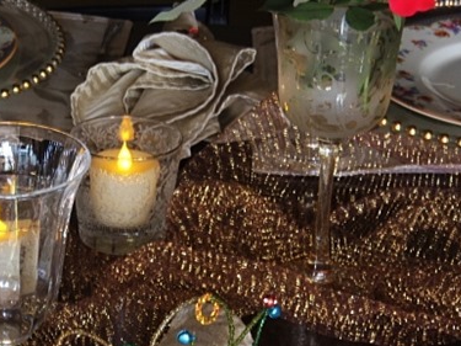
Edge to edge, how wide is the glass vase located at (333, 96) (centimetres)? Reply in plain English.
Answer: In reality, the glass vase located at (333, 96) is 8.2 centimetres wide.
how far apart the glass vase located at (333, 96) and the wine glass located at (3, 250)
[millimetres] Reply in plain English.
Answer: The straight-line distance between the glass vase located at (333, 96) and the wine glass located at (3, 250) is 297 millimetres.
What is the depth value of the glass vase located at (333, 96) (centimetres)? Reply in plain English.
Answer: In camera coordinates, the glass vase located at (333, 96) has a depth of 149.9 centimetres.
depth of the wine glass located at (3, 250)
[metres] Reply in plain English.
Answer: From the lens, the wine glass located at (3, 250) is about 1.383 metres away.
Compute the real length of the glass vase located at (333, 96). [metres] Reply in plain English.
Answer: Tip to tip, the glass vase located at (333, 96) measures about 0.207 metres.
